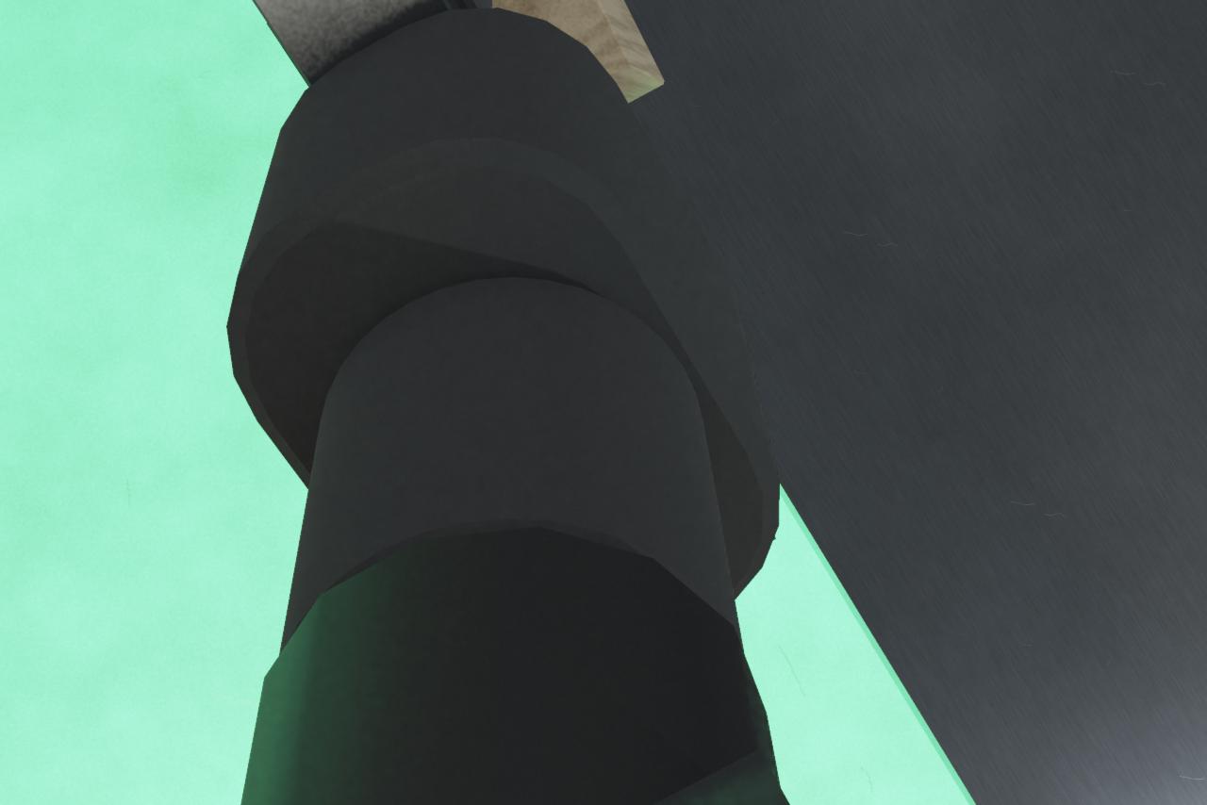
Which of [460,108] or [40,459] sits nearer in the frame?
[460,108]

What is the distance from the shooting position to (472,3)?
268 millimetres

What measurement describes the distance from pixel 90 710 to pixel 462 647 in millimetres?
470

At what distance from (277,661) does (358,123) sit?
0.081 metres

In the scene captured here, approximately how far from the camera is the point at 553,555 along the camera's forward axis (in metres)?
0.168

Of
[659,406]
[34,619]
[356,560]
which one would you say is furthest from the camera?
[34,619]

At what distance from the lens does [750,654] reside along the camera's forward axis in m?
0.597

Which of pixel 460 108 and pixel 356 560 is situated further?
pixel 460 108

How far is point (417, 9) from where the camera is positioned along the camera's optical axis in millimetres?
261

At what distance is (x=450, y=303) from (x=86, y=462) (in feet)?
1.356

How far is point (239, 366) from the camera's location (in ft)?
0.749

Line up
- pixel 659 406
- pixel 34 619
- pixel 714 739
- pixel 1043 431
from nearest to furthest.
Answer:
pixel 714 739
pixel 659 406
pixel 34 619
pixel 1043 431

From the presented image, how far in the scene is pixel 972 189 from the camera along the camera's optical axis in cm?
144.6

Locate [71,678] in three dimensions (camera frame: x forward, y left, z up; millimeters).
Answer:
(597, 166, -86)

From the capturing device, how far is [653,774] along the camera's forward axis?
0.480ft

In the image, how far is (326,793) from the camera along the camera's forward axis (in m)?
0.147

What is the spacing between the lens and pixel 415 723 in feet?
0.488

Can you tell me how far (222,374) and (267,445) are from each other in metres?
0.027

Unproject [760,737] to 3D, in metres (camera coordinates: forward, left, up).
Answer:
(0.169, -0.014, -0.030)

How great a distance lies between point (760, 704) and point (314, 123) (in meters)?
0.106

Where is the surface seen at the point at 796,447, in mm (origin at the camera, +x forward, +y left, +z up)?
(1434, -144, -33)

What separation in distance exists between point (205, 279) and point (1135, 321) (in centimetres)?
98.6

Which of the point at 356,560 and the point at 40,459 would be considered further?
the point at 40,459
